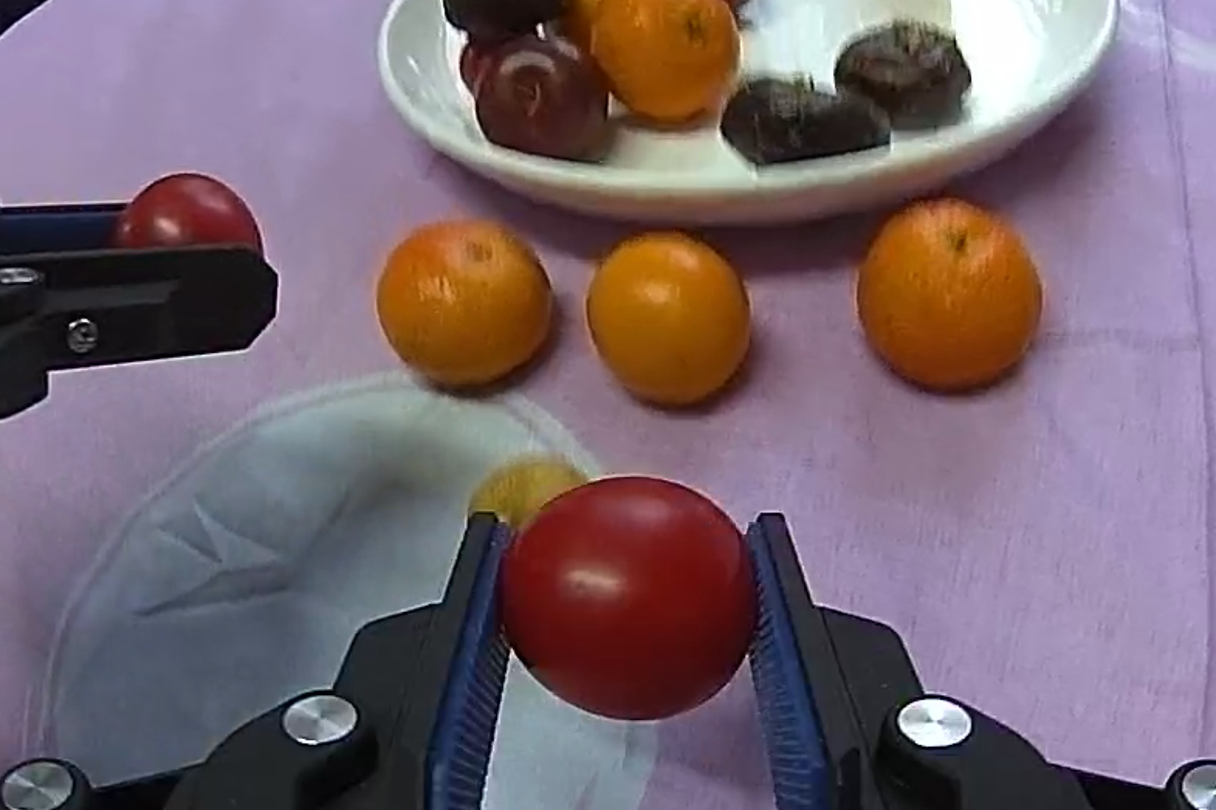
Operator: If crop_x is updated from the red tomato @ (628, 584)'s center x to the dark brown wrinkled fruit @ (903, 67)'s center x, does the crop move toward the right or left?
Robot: Right.
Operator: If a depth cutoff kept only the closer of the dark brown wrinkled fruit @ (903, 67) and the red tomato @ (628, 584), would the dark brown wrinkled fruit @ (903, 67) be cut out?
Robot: Yes.
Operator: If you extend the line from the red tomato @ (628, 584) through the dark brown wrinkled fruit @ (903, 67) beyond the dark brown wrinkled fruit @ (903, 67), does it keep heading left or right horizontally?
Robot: Right.
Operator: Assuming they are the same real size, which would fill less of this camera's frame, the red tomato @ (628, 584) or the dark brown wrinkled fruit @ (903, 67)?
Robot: The dark brown wrinkled fruit.
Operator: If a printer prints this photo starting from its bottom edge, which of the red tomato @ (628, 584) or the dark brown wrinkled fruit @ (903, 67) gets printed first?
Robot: The red tomato.
